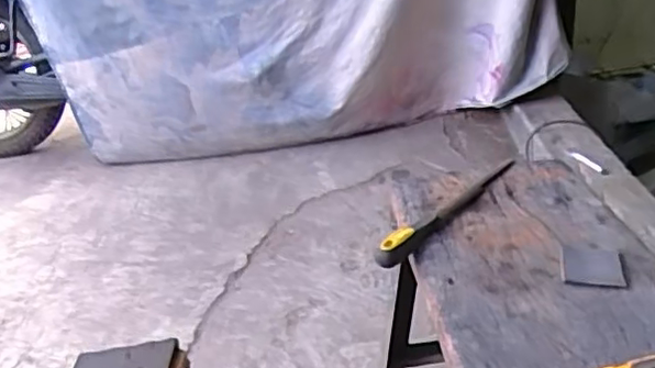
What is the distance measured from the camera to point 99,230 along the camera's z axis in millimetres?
1715

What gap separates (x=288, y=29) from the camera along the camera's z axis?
1.841 metres

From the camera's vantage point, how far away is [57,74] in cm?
189.6

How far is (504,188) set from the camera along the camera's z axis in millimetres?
880

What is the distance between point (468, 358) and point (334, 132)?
1400mm

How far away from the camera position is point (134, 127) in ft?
6.289

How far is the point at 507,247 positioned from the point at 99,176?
1.579m

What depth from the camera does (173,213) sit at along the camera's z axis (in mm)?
1763

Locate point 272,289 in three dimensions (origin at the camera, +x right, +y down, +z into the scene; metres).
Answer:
(-0.121, 0.228, 1.428)

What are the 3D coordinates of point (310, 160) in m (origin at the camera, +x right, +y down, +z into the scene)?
(-0.052, -0.069, 1.950)

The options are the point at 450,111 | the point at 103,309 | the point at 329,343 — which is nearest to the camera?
the point at 329,343

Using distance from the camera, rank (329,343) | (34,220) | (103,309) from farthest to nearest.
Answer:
(34,220) > (103,309) > (329,343)

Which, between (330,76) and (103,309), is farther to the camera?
(330,76)

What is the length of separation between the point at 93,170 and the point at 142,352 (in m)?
1.426

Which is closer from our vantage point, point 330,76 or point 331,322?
point 331,322

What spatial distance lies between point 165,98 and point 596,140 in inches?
45.80

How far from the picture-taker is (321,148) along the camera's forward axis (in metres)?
2.071

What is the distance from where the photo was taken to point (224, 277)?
4.825ft

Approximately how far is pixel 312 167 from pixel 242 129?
0.254m

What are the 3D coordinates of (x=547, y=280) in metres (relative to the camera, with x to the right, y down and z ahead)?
(0.228, 0.100, 0.695)

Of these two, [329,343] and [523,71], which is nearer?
[329,343]

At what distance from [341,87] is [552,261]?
1237 millimetres

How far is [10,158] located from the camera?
7.151ft
